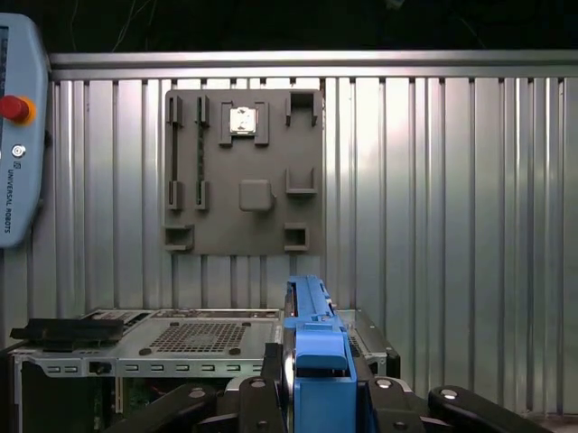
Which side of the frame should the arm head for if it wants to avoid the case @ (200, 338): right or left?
right
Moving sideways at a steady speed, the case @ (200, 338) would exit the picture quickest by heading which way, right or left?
left
